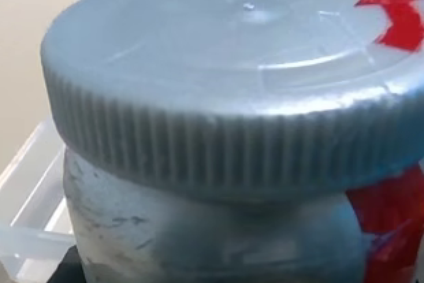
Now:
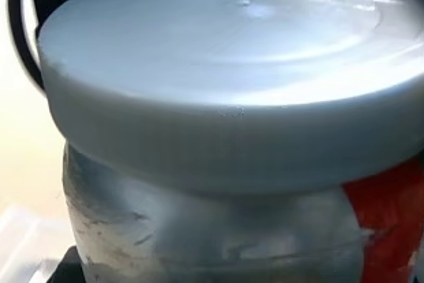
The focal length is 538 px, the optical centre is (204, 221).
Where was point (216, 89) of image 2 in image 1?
moved
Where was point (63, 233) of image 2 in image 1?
hidden
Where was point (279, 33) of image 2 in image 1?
moved
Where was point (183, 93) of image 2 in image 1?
moved
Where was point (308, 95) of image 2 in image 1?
moved
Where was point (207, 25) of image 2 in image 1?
moved
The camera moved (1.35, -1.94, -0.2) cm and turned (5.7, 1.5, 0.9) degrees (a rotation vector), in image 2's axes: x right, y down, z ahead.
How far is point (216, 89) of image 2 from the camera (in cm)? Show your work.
Same point in image 1: it moved, so can't triangulate
Depth ≈ 6.1 cm
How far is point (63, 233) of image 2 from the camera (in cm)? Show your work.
Same point in image 1: hidden, so can't triangulate
Depth ≈ 35.7 cm
